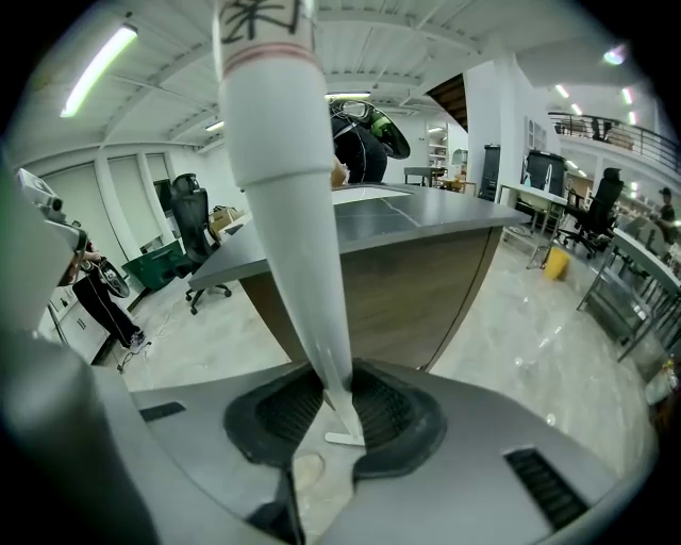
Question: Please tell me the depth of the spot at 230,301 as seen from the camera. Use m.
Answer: 1.328 m

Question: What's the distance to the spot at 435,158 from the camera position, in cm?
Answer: 366.7 cm

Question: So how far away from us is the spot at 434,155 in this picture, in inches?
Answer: 143.0 in

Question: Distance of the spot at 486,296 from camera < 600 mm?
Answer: nope

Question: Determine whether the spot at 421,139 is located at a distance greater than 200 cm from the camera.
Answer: yep

